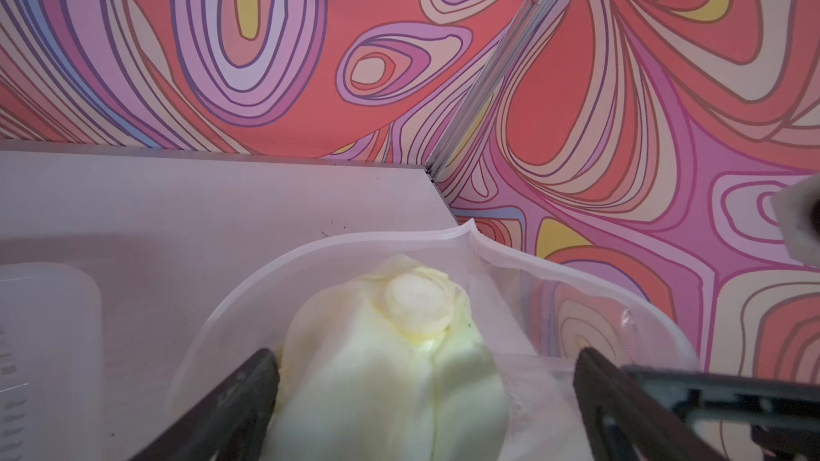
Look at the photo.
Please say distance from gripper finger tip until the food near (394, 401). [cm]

1.1

